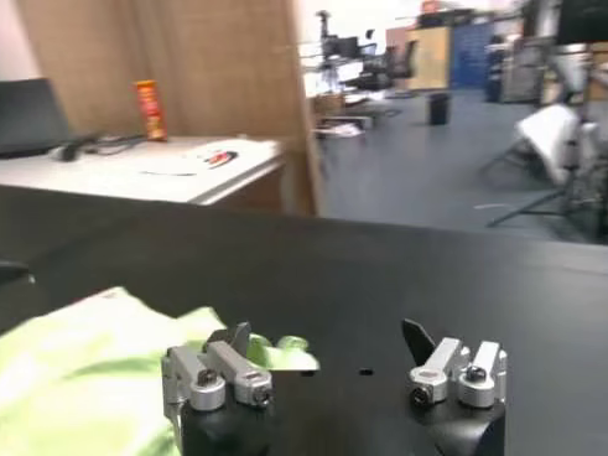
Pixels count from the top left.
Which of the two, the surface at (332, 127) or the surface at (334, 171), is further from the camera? the surface at (332, 127)
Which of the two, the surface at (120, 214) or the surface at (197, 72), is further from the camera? the surface at (197, 72)
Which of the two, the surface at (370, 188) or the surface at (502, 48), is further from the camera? the surface at (502, 48)
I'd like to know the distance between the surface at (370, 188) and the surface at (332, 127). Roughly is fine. 2.2 metres
